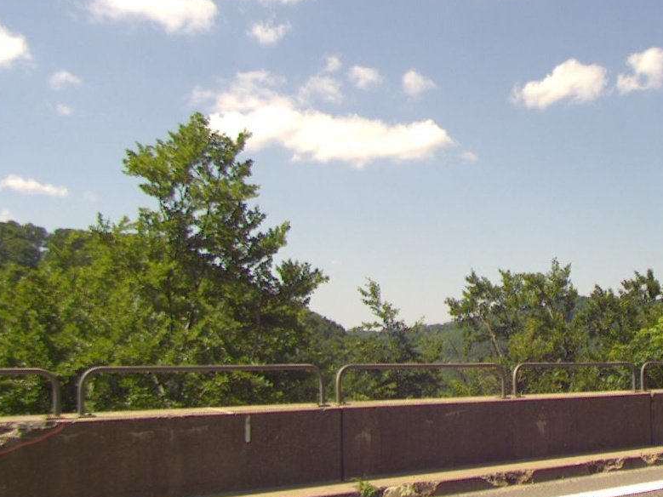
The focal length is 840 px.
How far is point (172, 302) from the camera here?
17671mm

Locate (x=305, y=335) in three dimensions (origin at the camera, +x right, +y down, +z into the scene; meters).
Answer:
(-0.54, 1.82, 18.49)

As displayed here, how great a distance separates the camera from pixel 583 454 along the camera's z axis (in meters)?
9.72

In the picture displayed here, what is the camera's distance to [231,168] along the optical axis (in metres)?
16.0

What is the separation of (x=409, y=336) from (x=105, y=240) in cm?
625

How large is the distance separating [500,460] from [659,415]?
3.09 metres

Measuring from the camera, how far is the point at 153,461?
7.31 metres

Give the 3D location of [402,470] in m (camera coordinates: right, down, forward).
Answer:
(0.74, 2.22, 8.63)

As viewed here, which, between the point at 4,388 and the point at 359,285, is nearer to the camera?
the point at 4,388

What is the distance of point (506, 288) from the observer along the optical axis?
21164 millimetres

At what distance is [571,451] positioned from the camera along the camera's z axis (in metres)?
9.97

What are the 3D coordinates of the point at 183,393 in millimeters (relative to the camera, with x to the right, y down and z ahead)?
(-2702, 2595, 16042)

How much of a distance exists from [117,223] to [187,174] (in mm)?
1340

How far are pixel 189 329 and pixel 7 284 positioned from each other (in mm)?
4157

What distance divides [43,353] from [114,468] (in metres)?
6.21

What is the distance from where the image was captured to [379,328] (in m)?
17.9

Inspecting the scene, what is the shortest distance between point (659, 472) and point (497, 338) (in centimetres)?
878

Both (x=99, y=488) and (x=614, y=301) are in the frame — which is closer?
(x=99, y=488)

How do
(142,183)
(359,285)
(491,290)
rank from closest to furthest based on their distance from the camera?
(142,183), (359,285), (491,290)

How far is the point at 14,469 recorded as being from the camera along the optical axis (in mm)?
6769

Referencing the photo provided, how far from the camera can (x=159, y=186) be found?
14.6 metres

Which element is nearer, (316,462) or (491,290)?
(316,462)

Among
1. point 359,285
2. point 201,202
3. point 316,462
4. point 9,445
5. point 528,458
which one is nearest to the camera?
point 9,445
